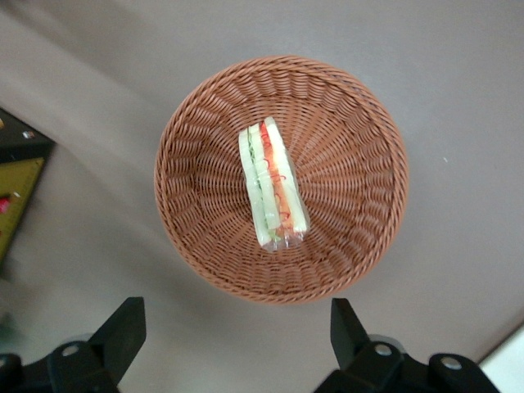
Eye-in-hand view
compared to the sandwich, the basket at (x=188, y=225) is more to the left in this shot.
best vertical move in the frame to get away from the sandwich: down
